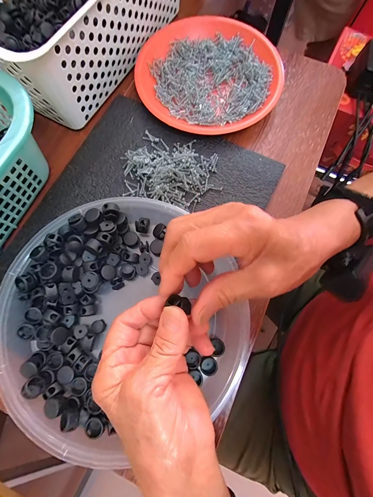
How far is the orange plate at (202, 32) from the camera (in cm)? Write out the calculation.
Opposite edges: (134, 75), (284, 75)
Actual size ≈ 20.9 cm
Apparent size = 284 - 134 = 150 px
Focal length ≈ 240 px
Distance = focal length × actual size / apparent size = 240 × 20.9 / 150 = 33.4 cm
